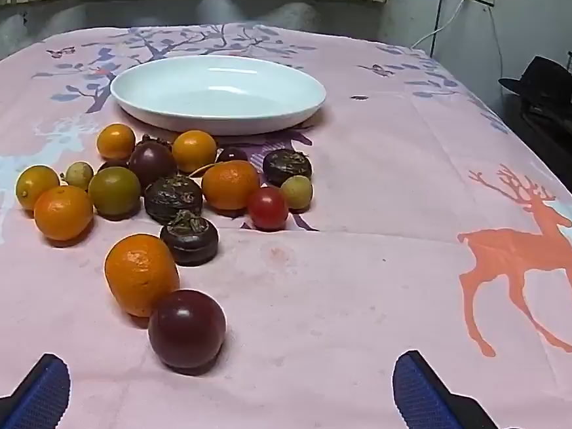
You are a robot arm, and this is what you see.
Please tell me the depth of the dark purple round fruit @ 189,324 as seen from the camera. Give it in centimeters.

~18.2 centimeters

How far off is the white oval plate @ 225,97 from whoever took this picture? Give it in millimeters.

~491 millimeters

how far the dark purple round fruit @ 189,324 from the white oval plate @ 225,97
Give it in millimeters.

~381 millimeters

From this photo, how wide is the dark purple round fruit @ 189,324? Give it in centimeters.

~3.6 centimeters

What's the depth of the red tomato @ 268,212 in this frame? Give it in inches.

~10.9 inches

